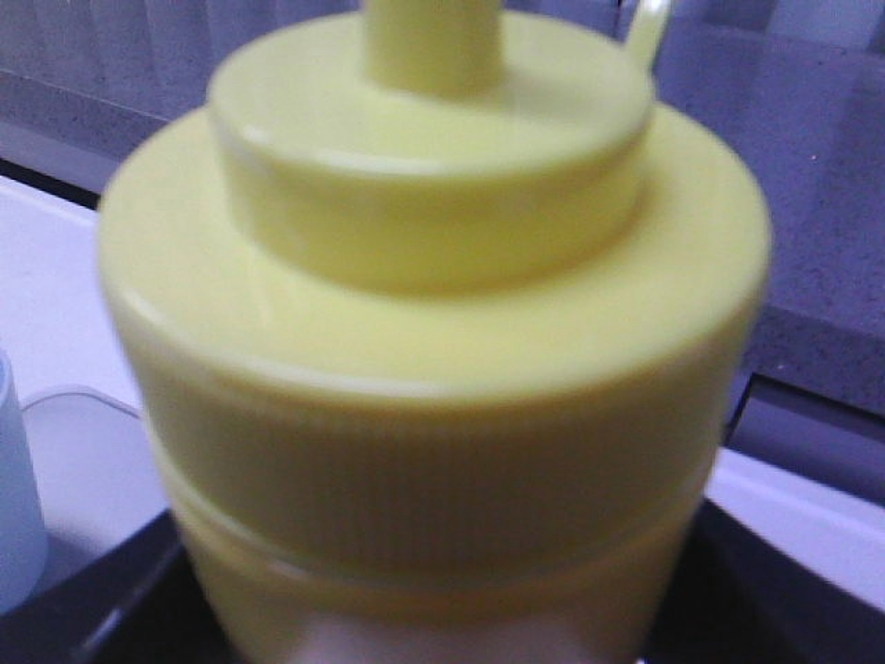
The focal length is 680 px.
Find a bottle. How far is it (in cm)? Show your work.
Location: (434, 282)
Edge pixels: (119, 332), (747, 332)
Apparent size = 747 - 119 = 628 px
Physical size ≈ 5.1 cm
Distance = focal length * physical size / apparent size = 680 * 5.1 / 628 = 5.5 cm
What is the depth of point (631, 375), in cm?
5.1
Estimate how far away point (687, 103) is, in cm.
54.9
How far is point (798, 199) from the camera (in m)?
0.407
